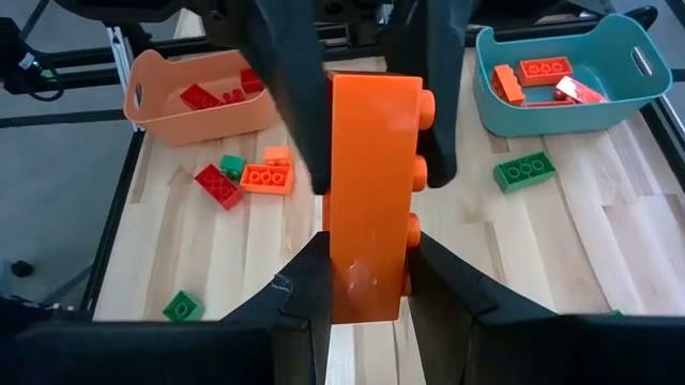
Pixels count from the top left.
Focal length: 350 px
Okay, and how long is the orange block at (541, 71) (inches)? About 2.9 in, I think.
